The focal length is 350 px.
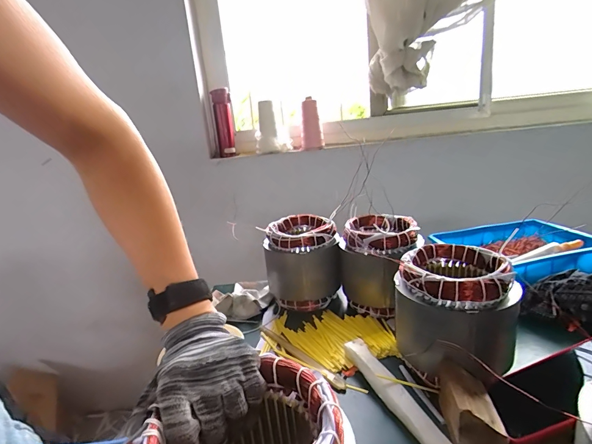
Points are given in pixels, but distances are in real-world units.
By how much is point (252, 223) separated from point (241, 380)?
3.126 feet

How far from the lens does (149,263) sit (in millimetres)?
331

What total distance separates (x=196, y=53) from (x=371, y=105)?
23.17 inches

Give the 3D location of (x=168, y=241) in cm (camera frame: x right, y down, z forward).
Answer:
(-12.4, 1.9, 33.7)

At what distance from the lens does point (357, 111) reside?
1189 millimetres

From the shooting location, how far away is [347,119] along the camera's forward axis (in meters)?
1.277

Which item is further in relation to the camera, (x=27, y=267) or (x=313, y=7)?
(x=27, y=267)

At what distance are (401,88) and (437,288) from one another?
2.579ft

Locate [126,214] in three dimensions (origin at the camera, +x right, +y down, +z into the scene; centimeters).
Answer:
(-16.3, -0.7, 33.1)

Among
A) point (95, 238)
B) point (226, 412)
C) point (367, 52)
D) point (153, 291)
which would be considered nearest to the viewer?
point (226, 412)

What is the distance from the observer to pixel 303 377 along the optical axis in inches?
10.98

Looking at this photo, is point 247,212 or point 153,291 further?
point 247,212

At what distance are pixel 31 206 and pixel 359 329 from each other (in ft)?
4.093

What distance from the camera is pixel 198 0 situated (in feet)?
3.528

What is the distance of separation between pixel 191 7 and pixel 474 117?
1.047 meters

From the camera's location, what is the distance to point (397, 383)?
453mm

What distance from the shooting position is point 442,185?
1681mm

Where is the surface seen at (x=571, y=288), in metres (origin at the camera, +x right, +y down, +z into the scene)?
(0.449, 0.109, 0.564)

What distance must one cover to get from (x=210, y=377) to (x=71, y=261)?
128.8 centimetres

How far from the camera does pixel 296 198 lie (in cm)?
115.9

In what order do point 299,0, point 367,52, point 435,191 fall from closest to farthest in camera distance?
point 367,52, point 299,0, point 435,191

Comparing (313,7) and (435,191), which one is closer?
(313,7)

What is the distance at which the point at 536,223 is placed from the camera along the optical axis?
2.656ft
